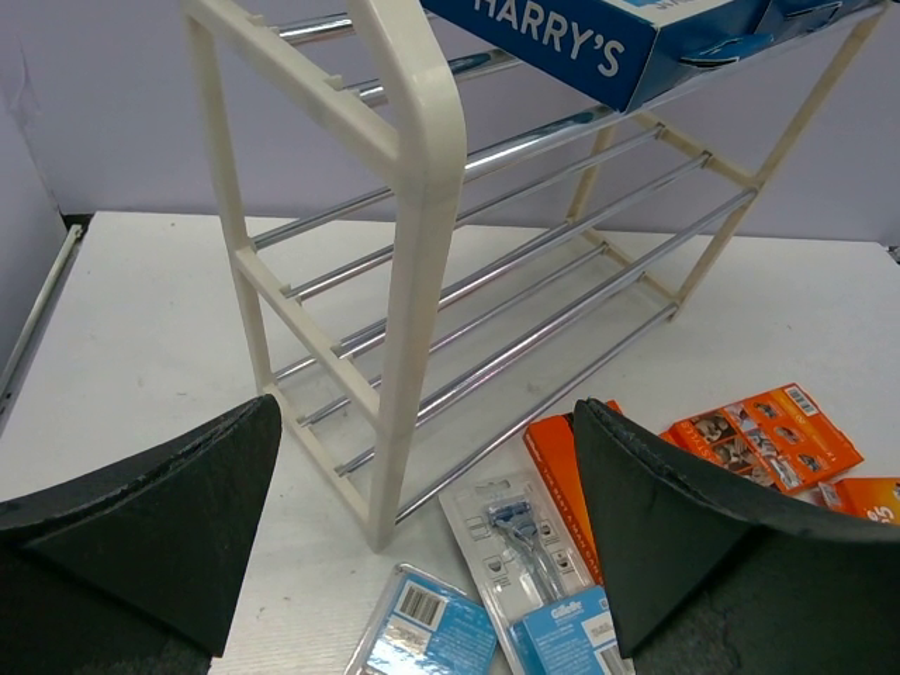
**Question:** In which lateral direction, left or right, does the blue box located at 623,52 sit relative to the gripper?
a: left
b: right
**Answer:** b

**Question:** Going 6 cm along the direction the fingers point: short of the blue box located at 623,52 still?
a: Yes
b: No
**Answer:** a

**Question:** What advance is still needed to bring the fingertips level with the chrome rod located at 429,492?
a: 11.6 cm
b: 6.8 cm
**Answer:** a

